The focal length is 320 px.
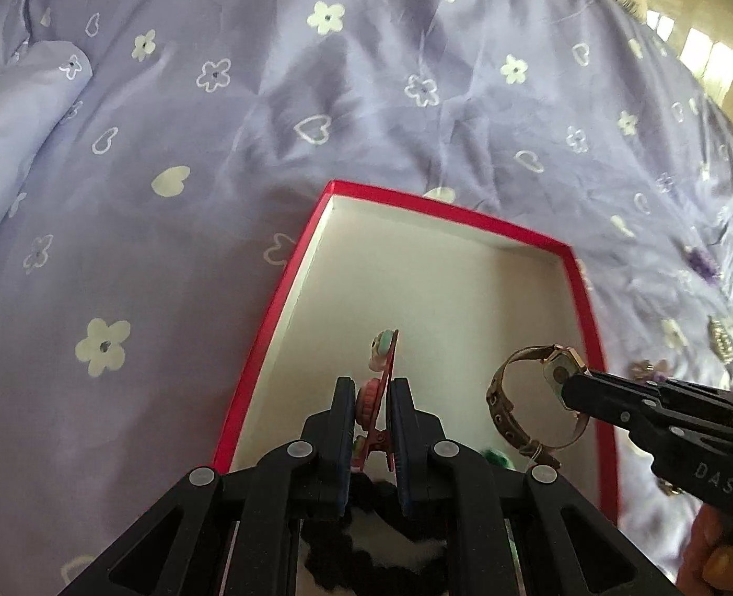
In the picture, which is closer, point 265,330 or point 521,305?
point 265,330

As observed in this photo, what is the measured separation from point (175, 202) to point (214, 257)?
0.075 m

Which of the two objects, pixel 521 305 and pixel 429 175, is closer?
pixel 521 305

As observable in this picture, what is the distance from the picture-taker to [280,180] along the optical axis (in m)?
0.253

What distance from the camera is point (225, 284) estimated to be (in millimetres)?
192

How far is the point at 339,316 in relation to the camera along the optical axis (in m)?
0.196

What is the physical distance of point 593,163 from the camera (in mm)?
354

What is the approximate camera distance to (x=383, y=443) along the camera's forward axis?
0.350ft

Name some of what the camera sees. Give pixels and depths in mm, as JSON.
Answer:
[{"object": "hair clip", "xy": [383, 381], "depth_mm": 120}, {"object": "black scrunchie", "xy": [381, 553], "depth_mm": 109}, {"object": "red box", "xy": [584, 297], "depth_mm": 206}]

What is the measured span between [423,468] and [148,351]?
0.166m

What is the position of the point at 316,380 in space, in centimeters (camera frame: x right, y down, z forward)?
(-2.7, 4.5, 16.9)

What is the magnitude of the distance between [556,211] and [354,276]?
0.760 feet

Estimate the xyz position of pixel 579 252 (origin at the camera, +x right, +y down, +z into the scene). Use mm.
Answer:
(210, -46, 266)

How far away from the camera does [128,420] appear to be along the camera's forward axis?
0.131m

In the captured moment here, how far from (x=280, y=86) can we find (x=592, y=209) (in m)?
0.374

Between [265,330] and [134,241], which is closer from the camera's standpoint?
[265,330]

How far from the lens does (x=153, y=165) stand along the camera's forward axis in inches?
9.27

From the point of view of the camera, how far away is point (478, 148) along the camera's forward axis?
1.030 ft
